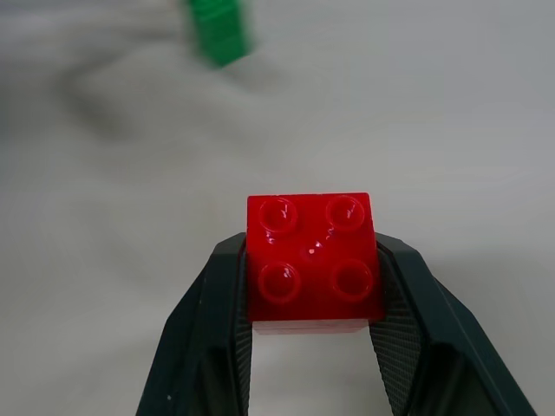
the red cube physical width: 30 mm.
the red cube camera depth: 79 mm.
